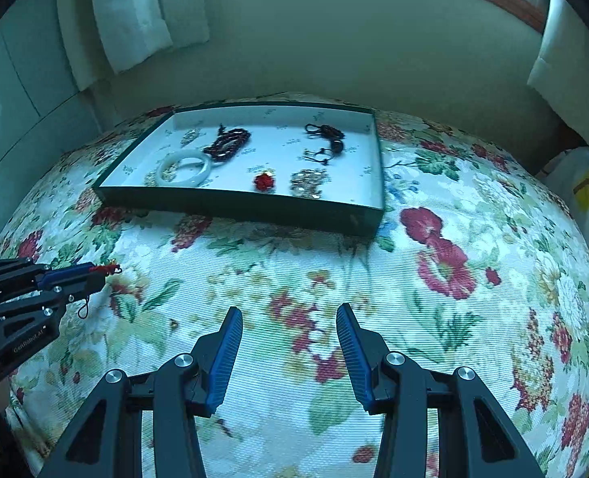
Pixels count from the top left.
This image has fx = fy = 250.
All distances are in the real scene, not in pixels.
Point (373, 205) is how far from point (326, 196)?
Answer:
4.6 centimetres
Range to point (176, 362)?
Answer:
6.9 centimetres
Let me know the depth of point (289, 308).
Answer:
16.9 centimetres
How far apart, point to point, are point (289, 308) and point (390, 249)?
Answer:
9.8 centimetres
From this vantage point, how far off is point (390, 249)?
Answer:
19.8 centimetres
